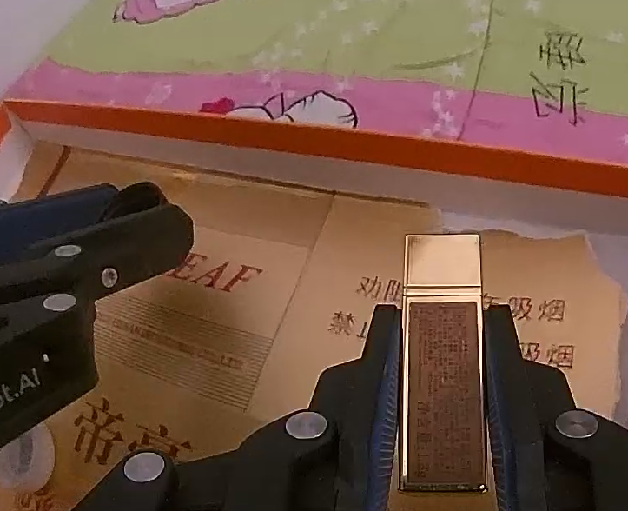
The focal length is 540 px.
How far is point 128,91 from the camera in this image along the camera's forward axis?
0.882 feet

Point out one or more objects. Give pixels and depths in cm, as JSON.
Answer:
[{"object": "gold cigarette box", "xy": [441, 335], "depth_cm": 11.0}]

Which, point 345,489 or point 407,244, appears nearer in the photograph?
point 345,489

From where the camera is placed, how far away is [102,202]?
172 mm

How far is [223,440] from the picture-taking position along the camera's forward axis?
0.505ft

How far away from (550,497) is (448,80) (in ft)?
0.61

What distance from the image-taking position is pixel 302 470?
74 mm

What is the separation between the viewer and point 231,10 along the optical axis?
28.8 centimetres

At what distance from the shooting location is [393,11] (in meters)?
0.25

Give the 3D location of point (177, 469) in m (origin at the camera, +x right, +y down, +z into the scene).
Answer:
(-0.023, 0.034, 0.079)

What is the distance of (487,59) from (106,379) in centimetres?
20.1

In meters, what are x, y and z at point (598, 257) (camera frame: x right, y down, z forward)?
(0.086, 0.002, 0.148)

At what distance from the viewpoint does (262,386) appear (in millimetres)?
161

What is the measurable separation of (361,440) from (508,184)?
0.10m

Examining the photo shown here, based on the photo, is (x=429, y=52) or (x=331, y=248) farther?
(x=429, y=52)

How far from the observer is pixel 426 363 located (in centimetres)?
10.8

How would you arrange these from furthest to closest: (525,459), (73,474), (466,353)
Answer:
(73,474) → (466,353) → (525,459)

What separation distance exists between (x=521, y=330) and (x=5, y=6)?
38.3 centimetres
